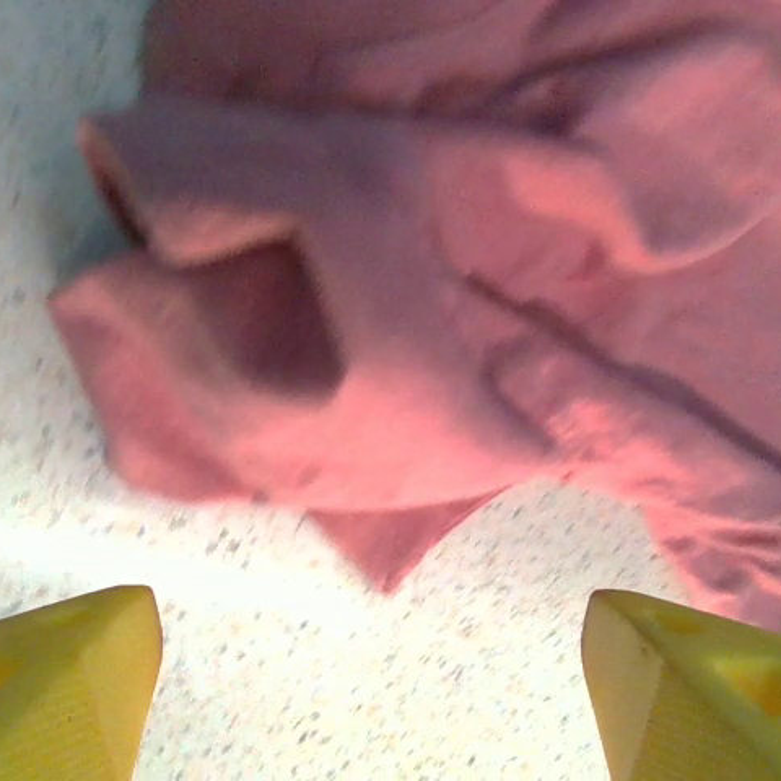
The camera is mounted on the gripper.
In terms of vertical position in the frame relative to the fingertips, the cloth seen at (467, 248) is further up.
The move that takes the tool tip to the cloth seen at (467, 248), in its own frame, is 3 cm right, 2 cm up and 14 cm forward.
